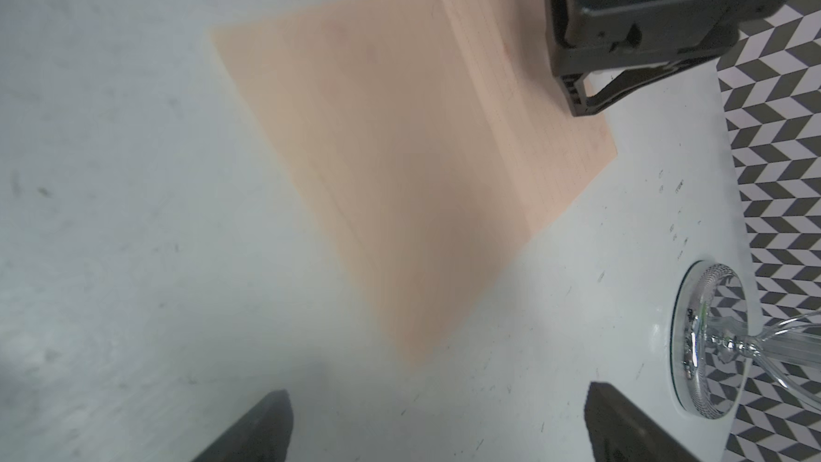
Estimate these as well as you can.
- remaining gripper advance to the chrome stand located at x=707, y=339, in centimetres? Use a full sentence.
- Along where the gripper points, the separation between its tips and the chrome stand located at x=707, y=339 is 14.0 centimetres.
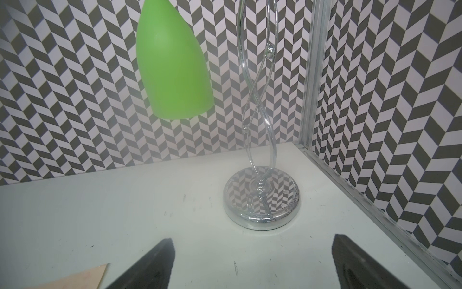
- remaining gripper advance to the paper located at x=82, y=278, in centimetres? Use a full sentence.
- Along where the gripper points, the separation between its tips and the paper located at x=82, y=278 is 5.2 centimetres.
